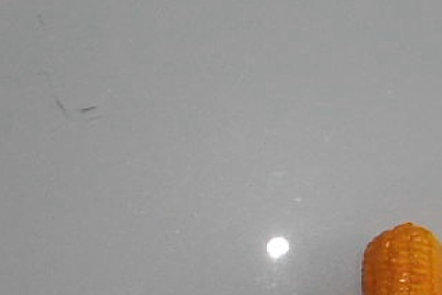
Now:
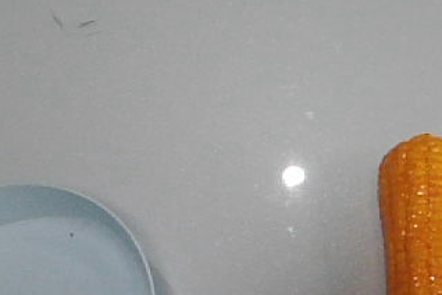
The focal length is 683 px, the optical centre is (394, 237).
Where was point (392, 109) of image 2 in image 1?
[377, 197]
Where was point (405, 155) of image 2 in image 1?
[388, 243]
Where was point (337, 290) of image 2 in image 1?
out of view
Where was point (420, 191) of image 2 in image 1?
[402, 278]
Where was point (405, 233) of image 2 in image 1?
out of view
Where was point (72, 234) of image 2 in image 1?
out of view
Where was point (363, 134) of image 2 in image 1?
[349, 220]
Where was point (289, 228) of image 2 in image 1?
out of view
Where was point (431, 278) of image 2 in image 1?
out of view
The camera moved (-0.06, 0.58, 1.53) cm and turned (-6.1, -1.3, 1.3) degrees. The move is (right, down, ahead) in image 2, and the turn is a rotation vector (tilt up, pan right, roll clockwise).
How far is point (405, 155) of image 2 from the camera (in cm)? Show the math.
Match in image 1: (388, 243)
Lens distortion: small
With the camera's turn undone = (388, 243) rotated by (6.1, 1.3, -1.3) degrees = (403, 170)
Shift in y = 170 - 155 = 15 px
Pixels from centre = 170 - 237 = -67 px
Depth = (focal length × move down - pixels from centre × move ahead) / shift = (683 × 0.58 - (-67) × 1.53) / 15 = (396.14 - (-102.51)) / 15 = 498.65 / 15 = 33.2 cm
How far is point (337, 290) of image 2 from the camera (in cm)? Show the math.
Match in image 1: out of view, so can't triangulate
Depth by eye ≈ 35.3 cm
